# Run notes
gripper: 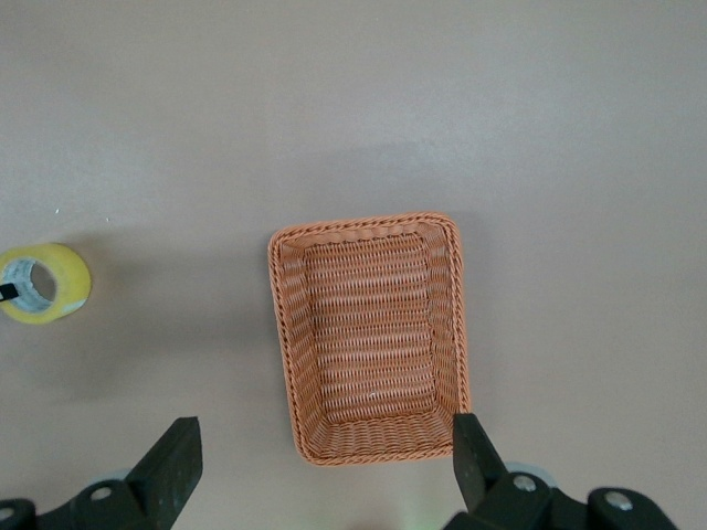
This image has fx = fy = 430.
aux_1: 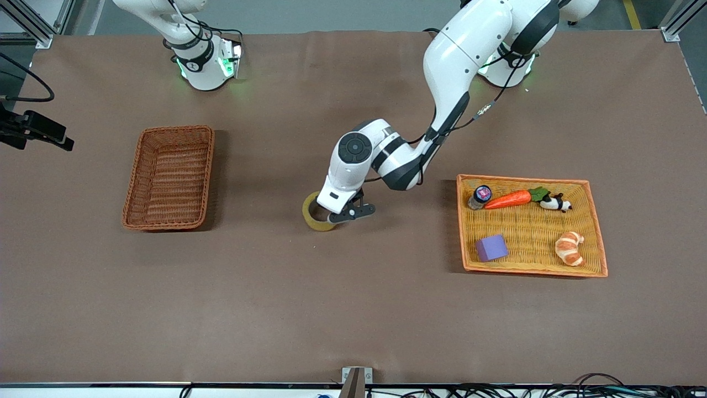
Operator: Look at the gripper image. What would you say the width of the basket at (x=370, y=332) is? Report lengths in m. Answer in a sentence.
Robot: The basket at (x=370, y=332) is roughly 0.243 metres across.
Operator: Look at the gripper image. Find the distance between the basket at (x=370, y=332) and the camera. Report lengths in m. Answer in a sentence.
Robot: Relative to the camera, the basket at (x=370, y=332) sits at a depth of 0.619 metres.
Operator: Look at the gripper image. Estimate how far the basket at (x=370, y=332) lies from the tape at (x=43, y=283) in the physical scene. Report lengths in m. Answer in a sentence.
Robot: The 3D distance between the tape at (x=43, y=283) and the basket at (x=370, y=332) comes to 0.488 metres.
